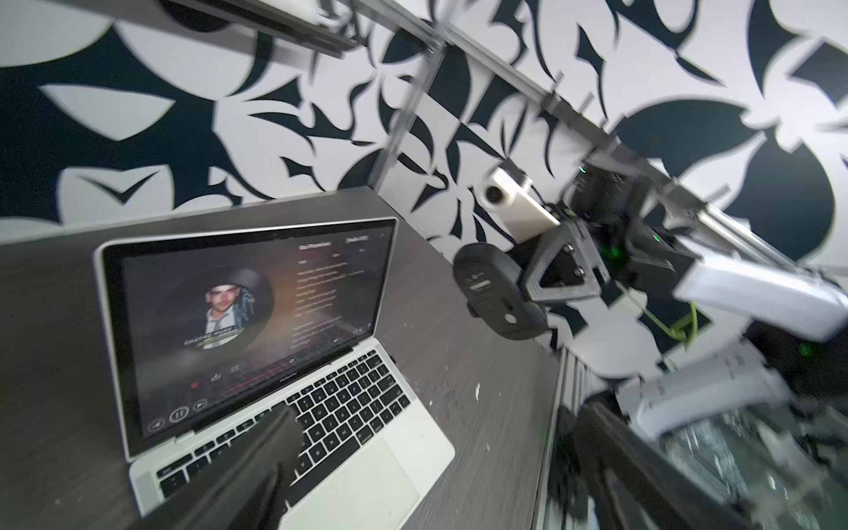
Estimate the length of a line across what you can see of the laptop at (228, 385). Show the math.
Physical size ≈ 33.0 cm
Edge pixels: (115, 395), (399, 372)
Size in pixels = √((399 - 115)² + (395 - 372)²) = 285 px
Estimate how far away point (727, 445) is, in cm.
86.7
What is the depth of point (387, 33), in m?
0.656
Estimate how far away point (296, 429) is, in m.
0.104
